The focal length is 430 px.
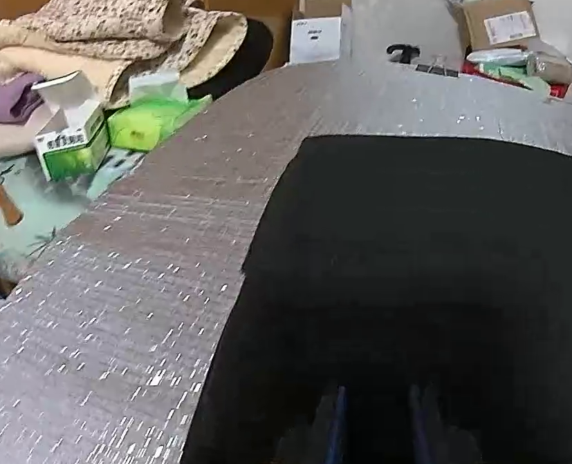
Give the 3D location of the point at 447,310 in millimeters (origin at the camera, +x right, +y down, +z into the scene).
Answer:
(58, 28, 145)

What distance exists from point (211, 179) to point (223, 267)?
8.3 centimetres

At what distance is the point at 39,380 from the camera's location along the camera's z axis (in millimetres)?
158

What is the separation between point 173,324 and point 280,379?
2.59 inches

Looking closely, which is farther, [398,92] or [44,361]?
[398,92]

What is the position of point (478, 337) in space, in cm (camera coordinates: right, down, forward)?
(6.7, 3.6, 13.4)

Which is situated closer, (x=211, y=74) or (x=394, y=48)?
(x=211, y=74)

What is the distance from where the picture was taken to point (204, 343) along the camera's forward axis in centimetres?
16.8

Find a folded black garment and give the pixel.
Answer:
(485, 270)

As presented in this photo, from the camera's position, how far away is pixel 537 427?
0.345ft

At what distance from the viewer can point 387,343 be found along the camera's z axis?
137mm

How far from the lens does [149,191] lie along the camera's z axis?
26.3cm

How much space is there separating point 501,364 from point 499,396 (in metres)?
0.013

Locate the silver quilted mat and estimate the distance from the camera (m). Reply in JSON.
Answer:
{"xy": [105, 318], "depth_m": 0.182}

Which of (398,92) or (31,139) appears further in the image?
(31,139)

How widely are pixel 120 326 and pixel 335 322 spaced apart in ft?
0.324

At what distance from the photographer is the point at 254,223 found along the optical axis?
0.226m

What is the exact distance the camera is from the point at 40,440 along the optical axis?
0.444 ft

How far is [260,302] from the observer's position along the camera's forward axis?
0.159 meters
